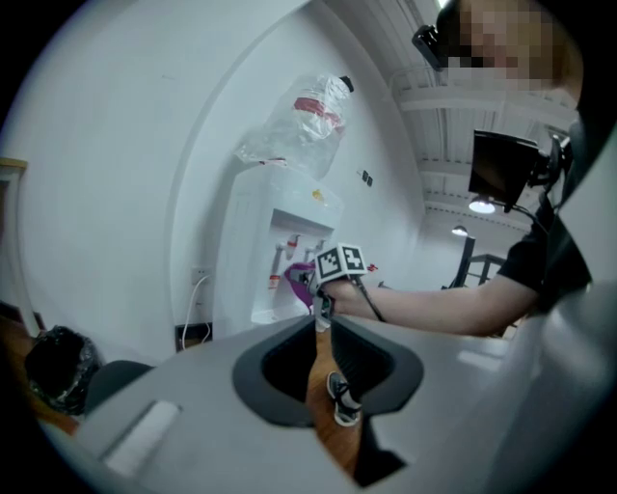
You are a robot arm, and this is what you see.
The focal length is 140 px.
Question: Along the viewing direction, how far away is pixel (380, 165)?
A) 38.2 inches
B) 24.2 inches
C) 60.1 inches
Answer: C)

Question: Along the viewing direction, how far away is pixel (368, 233)?
A) 40.9 inches
B) 65.3 inches
Answer: B)

Question: Along the viewing direction, how far away is pixel (416, 153)?
A) 199.0 inches
B) 388.9 inches
C) 101.8 inches
Answer: C)

Question: Along the viewing direction, how far away is pixel (281, 276)?
A) 28.7 inches
B) 4.9 inches
C) 8.8 inches
D) 15.9 inches
Answer: D)

Question: Along the viewing direction, how far away is pixel (360, 153)?
A) 148.0 inches
B) 47.1 inches
C) 26.6 inches
D) 83.5 inches
Answer: B)

